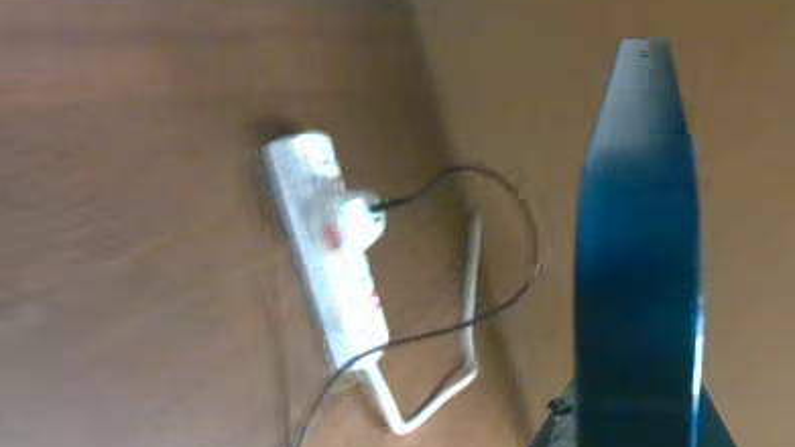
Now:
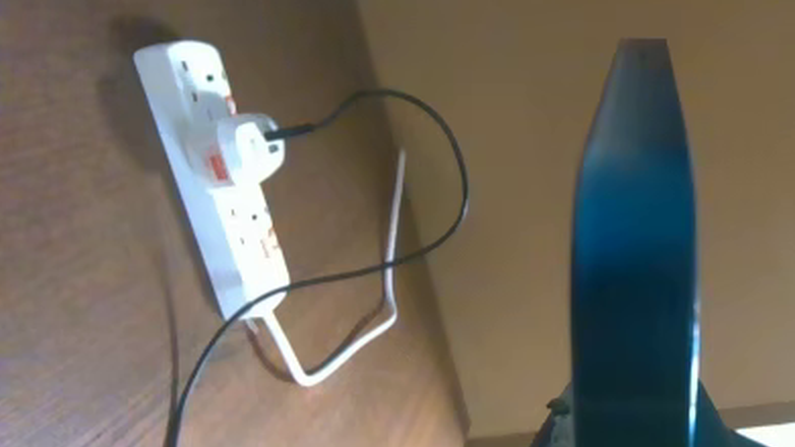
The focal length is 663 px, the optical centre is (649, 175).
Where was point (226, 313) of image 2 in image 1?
[337, 365]
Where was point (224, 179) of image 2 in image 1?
[337, 248]
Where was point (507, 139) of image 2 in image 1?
[571, 204]
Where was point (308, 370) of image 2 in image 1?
[405, 418]
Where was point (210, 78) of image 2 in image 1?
[325, 162]
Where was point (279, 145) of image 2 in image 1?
[381, 216]
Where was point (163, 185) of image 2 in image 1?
[285, 256]
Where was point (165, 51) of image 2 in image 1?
[289, 143]
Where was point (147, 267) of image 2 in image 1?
[275, 324]
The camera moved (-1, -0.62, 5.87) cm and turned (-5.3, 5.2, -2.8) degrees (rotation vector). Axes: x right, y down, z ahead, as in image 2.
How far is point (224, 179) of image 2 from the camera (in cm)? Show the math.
In image 1: (337, 248)
Lens distortion: small
Without the rotation = (337, 248) rotated by (5.3, -5.2, 2.8) degrees = (260, 171)
Shift in x = 260 - 224 = 36 px
Pixels from centre = 260 - 649 = -389 px
Depth = (focal length * move right - pixels from centre * move ahead) / shift = (663 * (-1) - (-389) * 5.87) / 36 = (-663 - (-2283.43)) / 36 = 1620.43 / 36 = 45.0 cm
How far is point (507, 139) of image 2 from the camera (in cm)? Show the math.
In image 1: (571, 204)
Lens distortion: small
Without the rotation = (571, 204) rotated by (5.3, -5.2, 2.8) degrees = (509, 137)
Shift in x = 509 - 507 = 2 px, too small to triangulate
Depth ~ 87.8 cm
